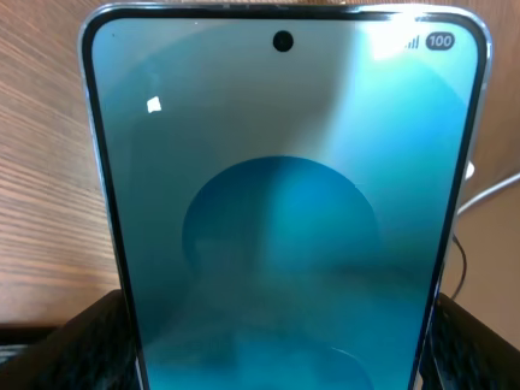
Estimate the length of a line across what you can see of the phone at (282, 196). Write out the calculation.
Real size ≈ 7.0 cm
Edges: (105, 196), (456, 196)
Size in pixels = 456 - 105 = 351 px
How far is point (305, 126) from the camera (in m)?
0.071
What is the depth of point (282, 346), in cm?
9.2
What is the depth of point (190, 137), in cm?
7.3
